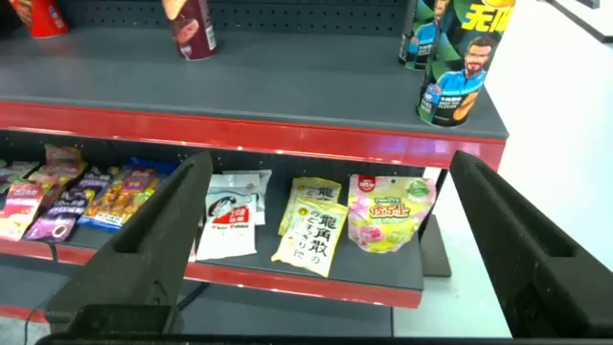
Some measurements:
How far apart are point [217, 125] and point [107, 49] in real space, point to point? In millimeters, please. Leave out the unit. 338
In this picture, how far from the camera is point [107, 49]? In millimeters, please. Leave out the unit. 569
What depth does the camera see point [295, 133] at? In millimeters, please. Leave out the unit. 392
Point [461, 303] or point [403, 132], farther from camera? point [461, 303]
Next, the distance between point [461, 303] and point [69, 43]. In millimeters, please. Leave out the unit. 1300
